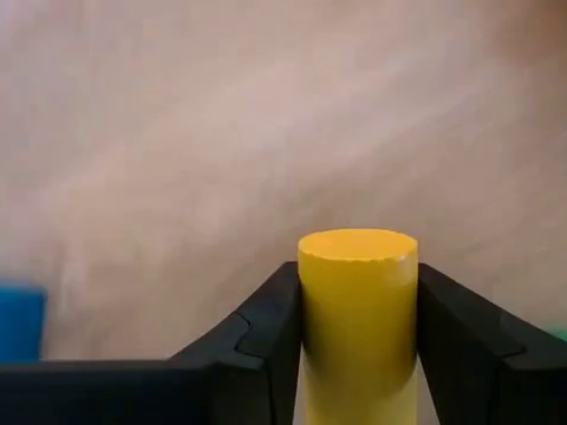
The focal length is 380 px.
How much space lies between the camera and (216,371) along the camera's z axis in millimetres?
41

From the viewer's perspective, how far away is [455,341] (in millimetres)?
68

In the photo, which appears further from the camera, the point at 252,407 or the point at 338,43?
the point at 338,43

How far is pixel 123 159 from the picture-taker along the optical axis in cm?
13.7

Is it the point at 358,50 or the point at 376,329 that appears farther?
the point at 358,50

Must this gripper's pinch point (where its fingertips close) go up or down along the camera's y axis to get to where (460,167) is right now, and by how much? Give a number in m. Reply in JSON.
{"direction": "up", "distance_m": 0.036}

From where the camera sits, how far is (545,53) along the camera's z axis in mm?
123

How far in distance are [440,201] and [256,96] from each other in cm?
7.3

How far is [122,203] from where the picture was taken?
0.138 metres

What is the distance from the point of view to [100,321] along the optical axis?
0.140m

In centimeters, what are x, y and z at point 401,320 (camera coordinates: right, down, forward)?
(2.6, 2.4, 8.1)

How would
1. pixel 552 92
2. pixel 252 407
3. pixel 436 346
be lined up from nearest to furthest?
pixel 252 407 → pixel 436 346 → pixel 552 92

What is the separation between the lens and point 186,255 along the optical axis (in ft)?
0.448

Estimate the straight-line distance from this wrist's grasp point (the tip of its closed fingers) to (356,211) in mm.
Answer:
31

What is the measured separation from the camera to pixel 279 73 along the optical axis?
13.2cm

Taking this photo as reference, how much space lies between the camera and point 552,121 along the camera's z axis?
0.124 meters

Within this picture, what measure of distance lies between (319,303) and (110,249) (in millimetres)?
88

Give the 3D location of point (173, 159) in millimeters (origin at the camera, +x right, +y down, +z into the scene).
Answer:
(-38, -18, 136)

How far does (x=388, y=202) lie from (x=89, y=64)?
11.3cm

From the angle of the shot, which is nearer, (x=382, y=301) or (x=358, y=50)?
(x=382, y=301)

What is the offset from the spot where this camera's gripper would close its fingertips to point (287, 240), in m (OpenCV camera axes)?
(-0.018, -0.011, 0.025)

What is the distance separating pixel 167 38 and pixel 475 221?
0.405ft

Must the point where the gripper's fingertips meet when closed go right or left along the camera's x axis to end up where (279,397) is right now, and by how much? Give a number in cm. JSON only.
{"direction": "left", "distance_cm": 2.0}

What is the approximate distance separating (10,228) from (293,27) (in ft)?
0.397

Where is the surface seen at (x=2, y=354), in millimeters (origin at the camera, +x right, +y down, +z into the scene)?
(-89, 46, 129)

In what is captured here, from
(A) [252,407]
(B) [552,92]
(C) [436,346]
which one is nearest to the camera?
(A) [252,407]

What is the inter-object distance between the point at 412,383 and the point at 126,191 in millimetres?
109
